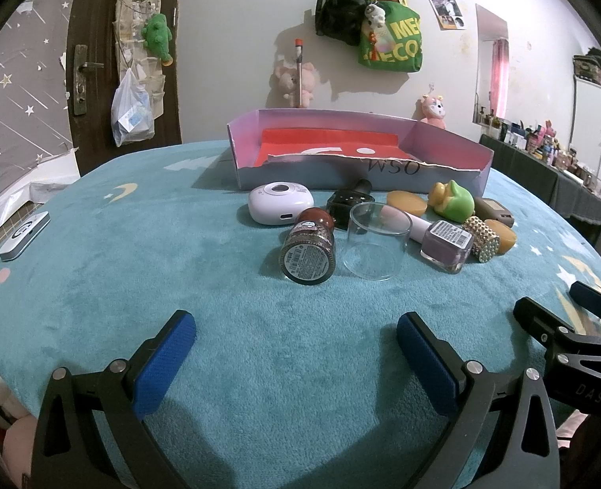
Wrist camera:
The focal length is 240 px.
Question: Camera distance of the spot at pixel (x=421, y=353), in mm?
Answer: 80 mm.

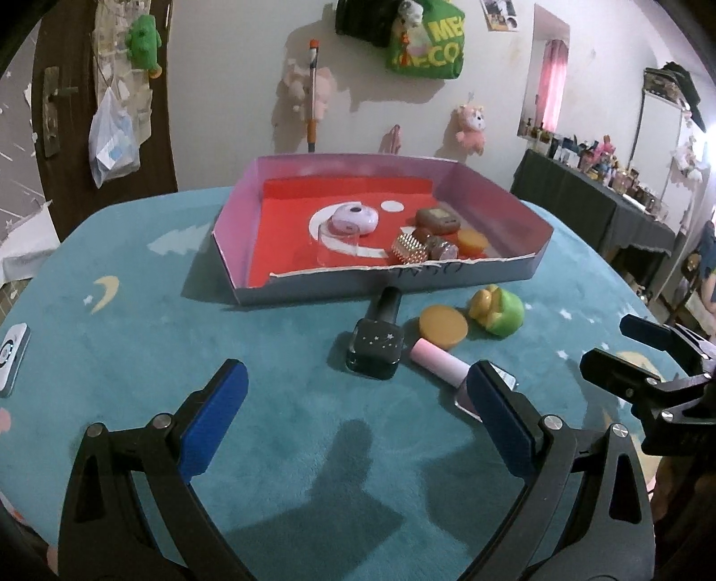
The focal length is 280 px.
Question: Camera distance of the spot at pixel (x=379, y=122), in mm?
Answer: 1073 mm.

